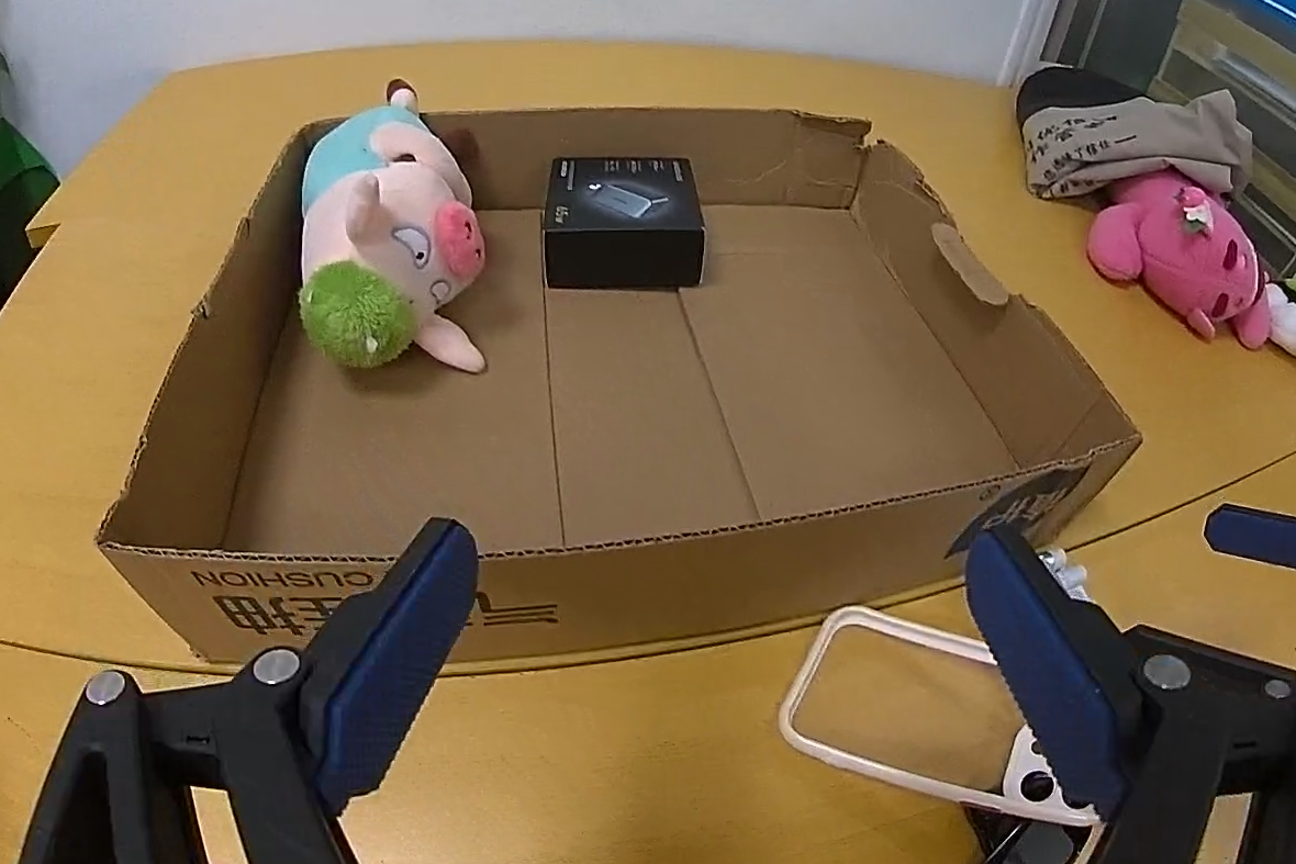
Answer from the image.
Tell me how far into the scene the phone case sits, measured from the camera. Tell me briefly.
Looks like 259 mm.

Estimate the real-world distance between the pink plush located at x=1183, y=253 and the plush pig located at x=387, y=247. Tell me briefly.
640 mm

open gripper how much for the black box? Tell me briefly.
101 mm or so.

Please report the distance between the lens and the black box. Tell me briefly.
That's 411 mm.

